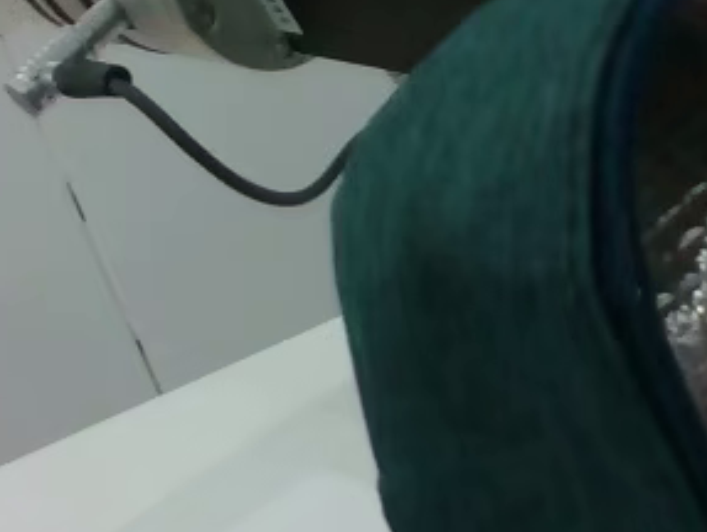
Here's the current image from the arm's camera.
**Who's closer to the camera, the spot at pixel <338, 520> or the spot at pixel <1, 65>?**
the spot at pixel <338, 520>

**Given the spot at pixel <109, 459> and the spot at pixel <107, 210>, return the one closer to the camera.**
the spot at pixel <109, 459>

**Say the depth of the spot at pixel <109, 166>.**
about 1.36m

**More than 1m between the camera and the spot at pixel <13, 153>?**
yes

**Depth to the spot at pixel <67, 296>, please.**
about 1.38m

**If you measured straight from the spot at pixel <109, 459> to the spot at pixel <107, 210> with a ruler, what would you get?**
about 0.76m

